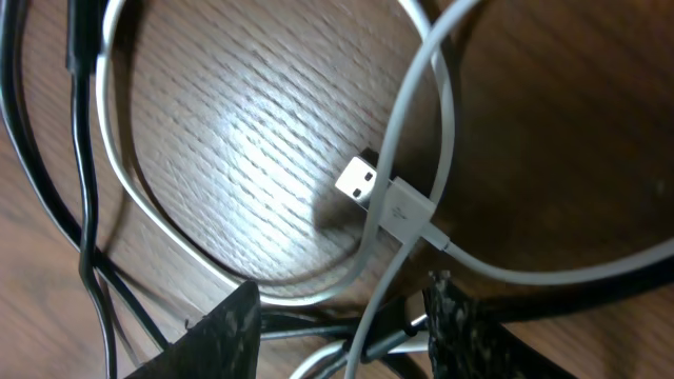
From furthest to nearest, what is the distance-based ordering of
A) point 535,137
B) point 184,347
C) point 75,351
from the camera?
point 75,351, point 535,137, point 184,347

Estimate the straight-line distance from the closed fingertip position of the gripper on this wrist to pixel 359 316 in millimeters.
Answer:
30

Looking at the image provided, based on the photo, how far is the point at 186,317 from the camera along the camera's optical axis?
0.149m

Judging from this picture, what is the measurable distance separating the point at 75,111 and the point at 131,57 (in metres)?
0.029

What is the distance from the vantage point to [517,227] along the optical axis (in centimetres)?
9.4

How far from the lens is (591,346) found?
10.2 centimetres

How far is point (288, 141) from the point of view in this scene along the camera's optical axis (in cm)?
10.3

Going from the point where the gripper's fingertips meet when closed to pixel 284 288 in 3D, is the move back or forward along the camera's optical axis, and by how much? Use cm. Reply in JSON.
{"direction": "forward", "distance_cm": 3.2}

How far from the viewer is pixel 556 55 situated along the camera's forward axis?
76 millimetres

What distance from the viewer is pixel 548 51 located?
0.250 ft

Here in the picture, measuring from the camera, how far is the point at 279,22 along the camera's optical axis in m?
0.090

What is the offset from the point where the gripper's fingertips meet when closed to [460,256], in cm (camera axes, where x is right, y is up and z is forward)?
(3.7, 1.5, 0.3)

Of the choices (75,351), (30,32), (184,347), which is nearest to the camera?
(184,347)

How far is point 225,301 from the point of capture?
0.079 m

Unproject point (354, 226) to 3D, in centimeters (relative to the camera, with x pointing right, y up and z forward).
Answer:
(0.6, -1.2, 10.8)

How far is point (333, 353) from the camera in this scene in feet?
0.428

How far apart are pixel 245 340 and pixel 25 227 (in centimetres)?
14.1

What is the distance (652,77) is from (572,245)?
0.144 feet

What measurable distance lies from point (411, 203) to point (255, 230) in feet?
0.181

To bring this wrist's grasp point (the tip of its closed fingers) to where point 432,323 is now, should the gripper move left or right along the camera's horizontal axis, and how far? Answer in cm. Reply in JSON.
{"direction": "right", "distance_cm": 2.6}

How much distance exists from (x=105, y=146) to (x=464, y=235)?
127 millimetres

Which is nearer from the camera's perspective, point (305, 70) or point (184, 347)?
point (184, 347)

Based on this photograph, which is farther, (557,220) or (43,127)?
(43,127)

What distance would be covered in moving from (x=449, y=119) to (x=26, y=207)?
0.177m

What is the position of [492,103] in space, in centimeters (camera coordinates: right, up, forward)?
(3.9, 2.1, 8.3)

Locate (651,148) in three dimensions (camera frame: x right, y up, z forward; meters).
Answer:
(0.073, 0.009, 0.078)
